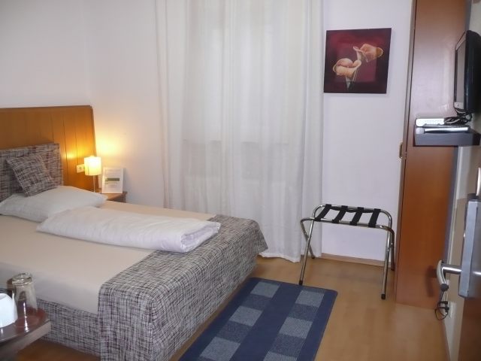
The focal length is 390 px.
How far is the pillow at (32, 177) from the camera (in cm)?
344.3
